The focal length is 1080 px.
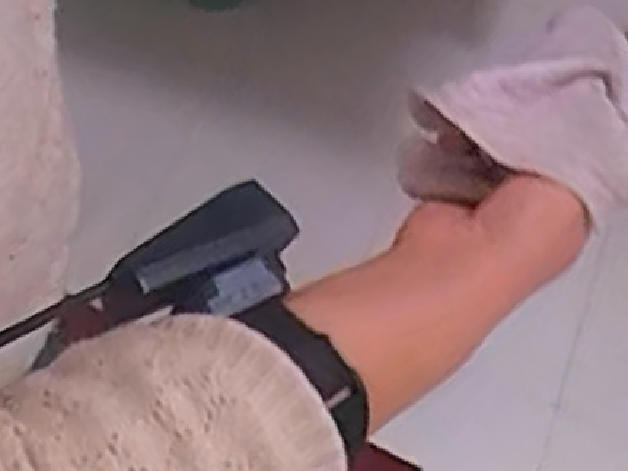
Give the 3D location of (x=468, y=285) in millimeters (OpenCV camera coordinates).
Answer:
(60, 19, 422)

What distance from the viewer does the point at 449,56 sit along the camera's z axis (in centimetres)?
173.5

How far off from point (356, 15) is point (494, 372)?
0.656 m

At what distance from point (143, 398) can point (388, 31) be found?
143.3 cm

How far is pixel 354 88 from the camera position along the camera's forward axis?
168.9cm

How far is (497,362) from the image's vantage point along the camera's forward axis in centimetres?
135.3

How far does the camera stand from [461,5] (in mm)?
1724

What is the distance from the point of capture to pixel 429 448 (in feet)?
4.274

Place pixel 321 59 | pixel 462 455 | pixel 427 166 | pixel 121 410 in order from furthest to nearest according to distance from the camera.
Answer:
1. pixel 321 59
2. pixel 462 455
3. pixel 427 166
4. pixel 121 410

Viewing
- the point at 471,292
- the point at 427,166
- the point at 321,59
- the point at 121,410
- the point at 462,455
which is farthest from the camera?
the point at 321,59

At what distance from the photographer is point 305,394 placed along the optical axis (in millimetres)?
347

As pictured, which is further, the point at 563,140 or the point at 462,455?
the point at 462,455

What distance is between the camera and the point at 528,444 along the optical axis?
1.371 m

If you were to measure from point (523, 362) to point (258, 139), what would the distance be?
56.6 cm

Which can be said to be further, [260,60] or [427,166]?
[260,60]

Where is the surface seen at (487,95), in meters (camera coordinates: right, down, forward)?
(0.072, -0.058, 0.443)

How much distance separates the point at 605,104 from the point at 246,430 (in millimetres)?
229

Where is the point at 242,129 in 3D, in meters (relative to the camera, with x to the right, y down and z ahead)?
(-0.112, -0.166, 1.687)

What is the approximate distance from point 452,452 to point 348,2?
761mm

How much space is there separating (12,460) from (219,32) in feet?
4.859

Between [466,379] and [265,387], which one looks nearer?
[265,387]

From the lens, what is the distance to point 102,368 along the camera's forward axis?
0.349 m

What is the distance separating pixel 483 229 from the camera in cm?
43.6
